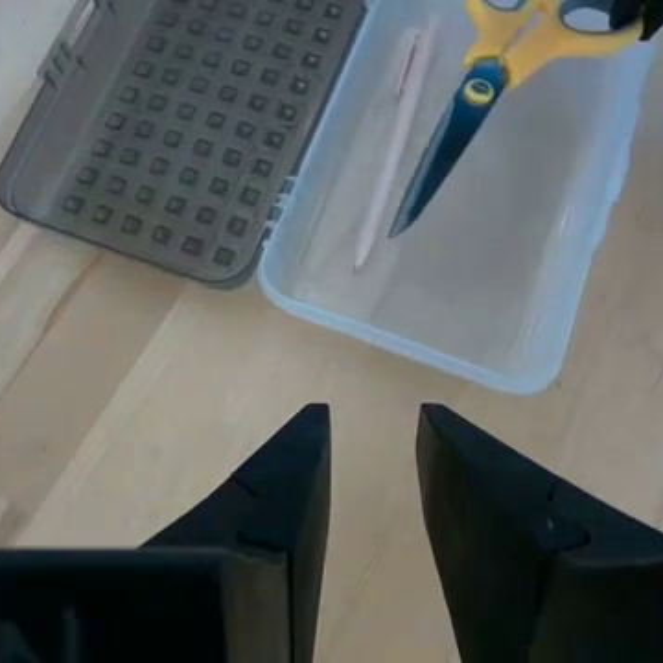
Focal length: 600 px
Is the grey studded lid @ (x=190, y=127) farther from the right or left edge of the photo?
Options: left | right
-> right
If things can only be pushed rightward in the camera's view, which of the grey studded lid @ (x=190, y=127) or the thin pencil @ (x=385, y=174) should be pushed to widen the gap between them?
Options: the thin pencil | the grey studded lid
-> the thin pencil
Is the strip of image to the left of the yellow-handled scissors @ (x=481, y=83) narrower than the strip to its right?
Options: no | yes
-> no
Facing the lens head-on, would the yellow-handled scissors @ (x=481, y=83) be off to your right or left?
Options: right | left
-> left
